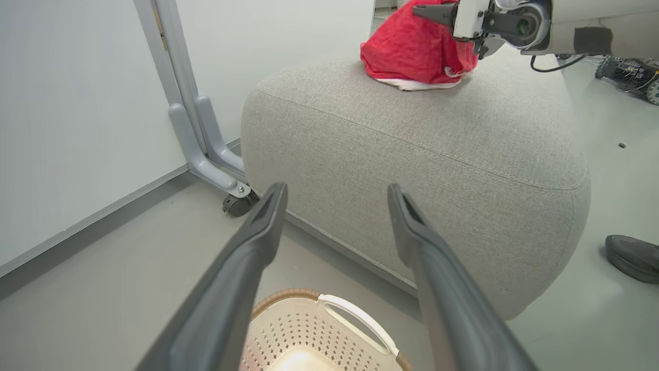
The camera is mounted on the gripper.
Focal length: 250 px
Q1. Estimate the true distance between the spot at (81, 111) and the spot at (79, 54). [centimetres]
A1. approximately 10.1 centimeters

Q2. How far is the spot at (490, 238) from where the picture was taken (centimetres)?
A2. approximately 30.7 centimeters

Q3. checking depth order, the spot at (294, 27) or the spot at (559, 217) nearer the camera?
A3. the spot at (559, 217)

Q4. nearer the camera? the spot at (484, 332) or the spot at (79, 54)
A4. the spot at (484, 332)

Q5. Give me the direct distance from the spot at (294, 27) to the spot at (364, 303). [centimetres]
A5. approximately 86.2 centimeters

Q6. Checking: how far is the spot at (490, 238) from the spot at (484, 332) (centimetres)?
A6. approximately 29.2 centimeters

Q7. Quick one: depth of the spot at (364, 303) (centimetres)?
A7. approximately 52.1 centimeters

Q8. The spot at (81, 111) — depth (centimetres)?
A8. approximately 46.2 centimeters

